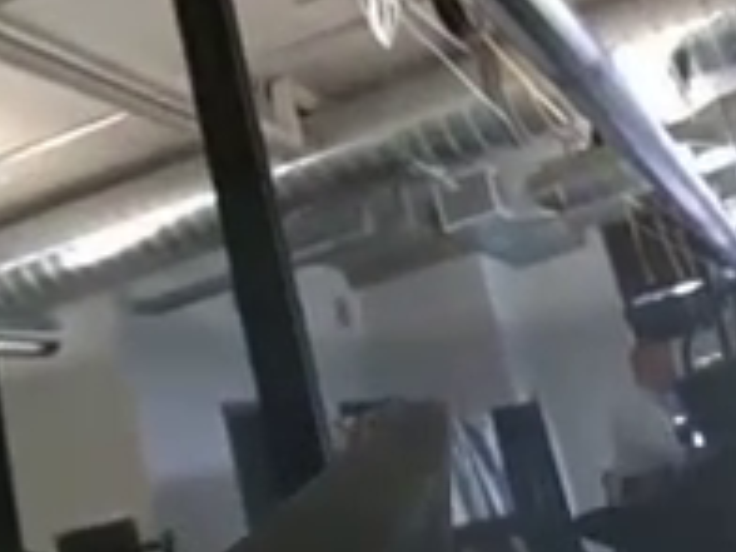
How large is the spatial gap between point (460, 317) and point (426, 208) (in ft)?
1.473

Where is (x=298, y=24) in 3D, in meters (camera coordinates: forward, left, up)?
(3.819, 0.203, 0.786)

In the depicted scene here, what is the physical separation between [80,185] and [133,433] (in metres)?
1.020

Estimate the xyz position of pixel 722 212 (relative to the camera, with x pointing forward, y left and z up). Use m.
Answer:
(4.553, -1.369, 0.246)

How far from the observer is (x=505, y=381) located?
15.310 ft

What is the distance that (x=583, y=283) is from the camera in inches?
184.19

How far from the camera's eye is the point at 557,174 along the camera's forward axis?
4.725 m

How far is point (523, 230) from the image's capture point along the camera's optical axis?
476.4cm

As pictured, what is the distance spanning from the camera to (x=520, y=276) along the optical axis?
4.743 m

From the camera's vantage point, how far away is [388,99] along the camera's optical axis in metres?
4.247

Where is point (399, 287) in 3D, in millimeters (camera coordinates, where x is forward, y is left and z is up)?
(4826, -143, -40)

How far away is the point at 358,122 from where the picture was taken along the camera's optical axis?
4.264m

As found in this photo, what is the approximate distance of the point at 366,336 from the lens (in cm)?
482.5

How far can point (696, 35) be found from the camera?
12.913 ft

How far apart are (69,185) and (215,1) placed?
12.129 feet
